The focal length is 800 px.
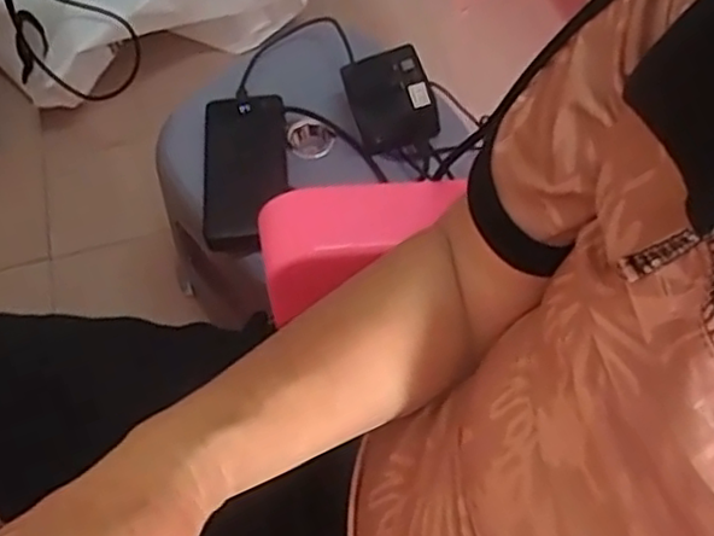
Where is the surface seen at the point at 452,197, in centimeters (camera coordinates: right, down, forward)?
(5.7, -4.2, 47.7)

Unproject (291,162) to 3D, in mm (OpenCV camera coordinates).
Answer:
(-60, -97, 728)

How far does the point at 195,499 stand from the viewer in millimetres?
283

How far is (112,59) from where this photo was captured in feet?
3.564

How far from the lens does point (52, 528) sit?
10.11 inches

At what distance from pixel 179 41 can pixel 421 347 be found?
893 mm

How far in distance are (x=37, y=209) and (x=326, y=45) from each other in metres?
0.539

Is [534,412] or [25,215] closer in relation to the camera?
[534,412]

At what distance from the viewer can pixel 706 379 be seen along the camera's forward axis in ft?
0.751

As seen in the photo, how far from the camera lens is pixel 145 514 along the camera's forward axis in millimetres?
265

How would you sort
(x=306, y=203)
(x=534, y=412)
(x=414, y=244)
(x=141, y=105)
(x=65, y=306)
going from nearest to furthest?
(x=534, y=412) < (x=414, y=244) < (x=306, y=203) < (x=65, y=306) < (x=141, y=105)

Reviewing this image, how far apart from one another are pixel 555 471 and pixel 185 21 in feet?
3.068

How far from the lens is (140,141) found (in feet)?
3.692

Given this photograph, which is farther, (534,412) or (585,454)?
(534,412)

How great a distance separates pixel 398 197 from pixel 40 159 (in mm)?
786

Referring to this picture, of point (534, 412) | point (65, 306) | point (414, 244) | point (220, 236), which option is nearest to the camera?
point (534, 412)

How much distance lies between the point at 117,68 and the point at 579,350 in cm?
93.8

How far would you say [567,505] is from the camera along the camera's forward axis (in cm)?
30.1

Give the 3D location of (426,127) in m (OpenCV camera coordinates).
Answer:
(0.061, -0.123, 0.697)

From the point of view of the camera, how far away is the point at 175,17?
106.6 cm

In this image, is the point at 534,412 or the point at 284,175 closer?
the point at 534,412

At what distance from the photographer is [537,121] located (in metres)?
0.341

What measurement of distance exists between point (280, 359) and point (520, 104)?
0.159 meters
